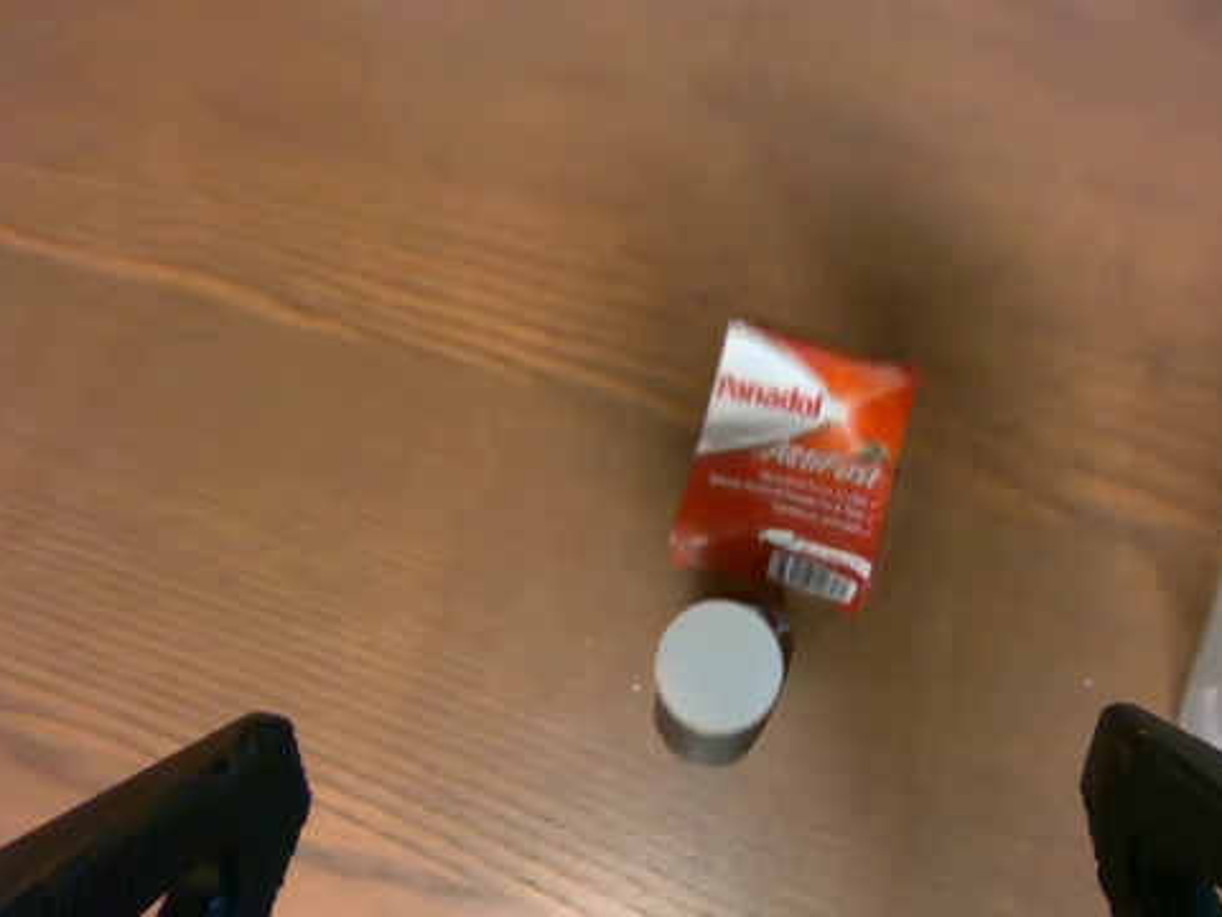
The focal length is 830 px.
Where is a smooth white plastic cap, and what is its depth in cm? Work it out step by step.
Location: (721, 666)
Opposite edges: (719, 602), (719, 734)
Size in pixels = 734 - 602 = 132 px
Real size ~ 3.0 cm
Depth = focal length * real size / size in pixels = 830 * 3.0 / 132 = 18.9 cm
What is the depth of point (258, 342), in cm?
35.7
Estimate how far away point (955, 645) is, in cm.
29.4
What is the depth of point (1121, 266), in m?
0.330
